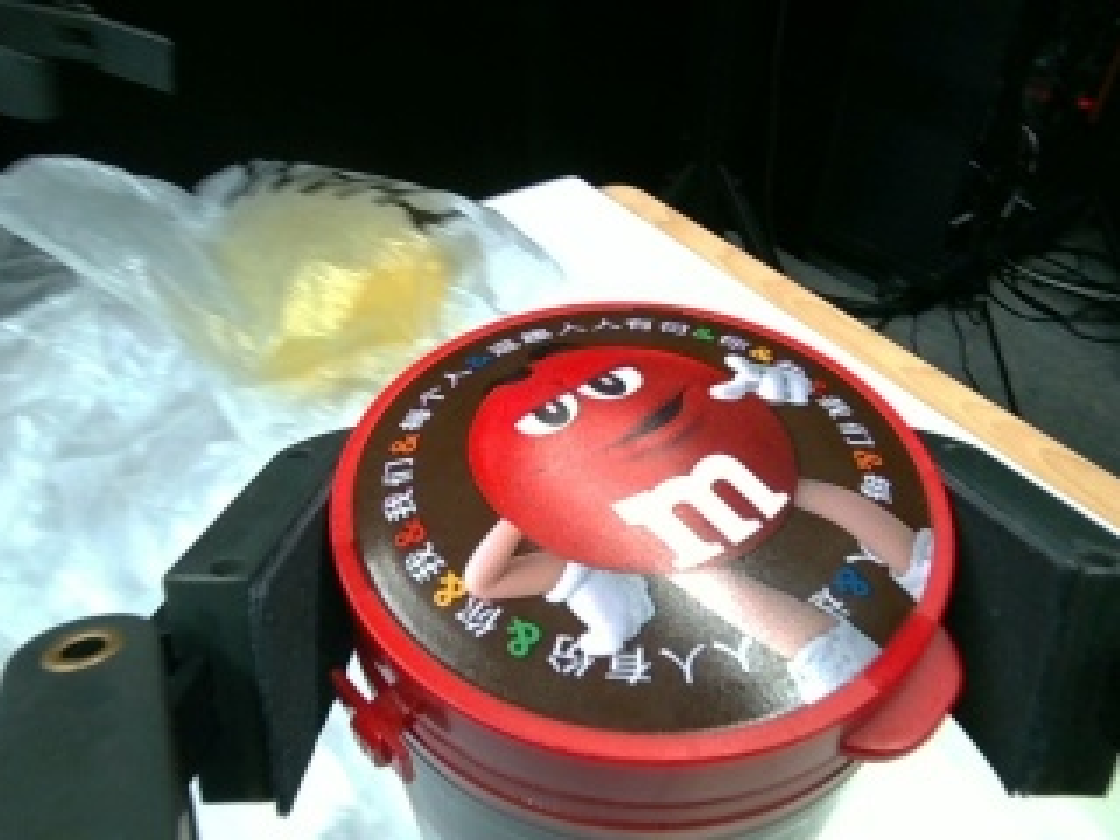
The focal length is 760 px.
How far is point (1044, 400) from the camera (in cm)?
141.1
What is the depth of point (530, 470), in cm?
6.7
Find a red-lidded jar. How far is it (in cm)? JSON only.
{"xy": [642, 533], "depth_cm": 6.0}
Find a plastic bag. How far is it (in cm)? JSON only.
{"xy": [29, 425], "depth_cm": 38.9}
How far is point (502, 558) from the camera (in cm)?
6.0
